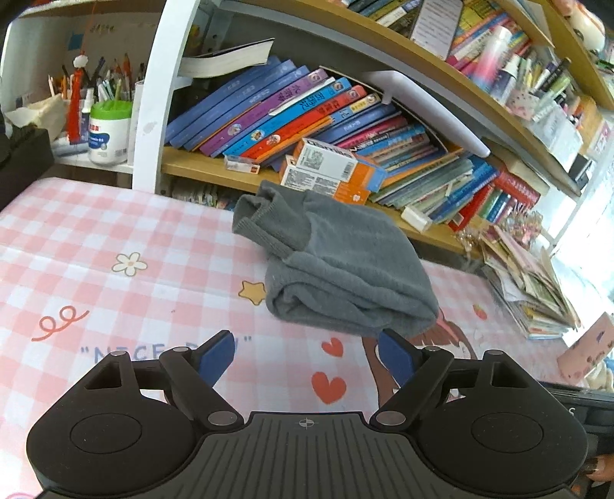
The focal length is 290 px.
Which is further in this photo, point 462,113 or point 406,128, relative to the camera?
point 462,113

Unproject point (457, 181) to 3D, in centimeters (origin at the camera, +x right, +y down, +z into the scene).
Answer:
(30.6, -17.1, 51.1)

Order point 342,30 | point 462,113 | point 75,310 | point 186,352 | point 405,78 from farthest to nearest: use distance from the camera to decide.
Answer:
point 462,113 > point 342,30 > point 405,78 > point 75,310 > point 186,352

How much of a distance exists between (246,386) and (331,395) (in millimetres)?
74

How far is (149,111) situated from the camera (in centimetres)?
28.5

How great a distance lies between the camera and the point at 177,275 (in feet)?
0.890

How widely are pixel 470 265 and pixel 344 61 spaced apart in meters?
0.486

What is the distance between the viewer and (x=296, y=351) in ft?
0.839

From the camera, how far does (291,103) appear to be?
385 mm

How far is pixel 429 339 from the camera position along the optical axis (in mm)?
334

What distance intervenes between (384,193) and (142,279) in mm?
424

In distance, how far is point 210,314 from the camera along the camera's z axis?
25.1cm

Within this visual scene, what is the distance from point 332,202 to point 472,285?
1.229 feet

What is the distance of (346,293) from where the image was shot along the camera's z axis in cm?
26.0

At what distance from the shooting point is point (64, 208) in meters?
0.268

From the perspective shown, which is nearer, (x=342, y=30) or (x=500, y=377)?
(x=500, y=377)

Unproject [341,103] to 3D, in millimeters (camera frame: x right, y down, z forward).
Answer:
(53, -253, 396)

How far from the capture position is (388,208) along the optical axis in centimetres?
52.2

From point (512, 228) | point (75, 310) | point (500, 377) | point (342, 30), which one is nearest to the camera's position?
point (500, 377)

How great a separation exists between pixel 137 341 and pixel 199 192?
0.305 metres

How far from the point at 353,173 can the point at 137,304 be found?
343 mm

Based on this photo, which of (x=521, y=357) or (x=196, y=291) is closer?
(x=196, y=291)

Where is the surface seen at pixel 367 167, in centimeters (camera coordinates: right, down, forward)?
(9.1, -14.9, 41.4)
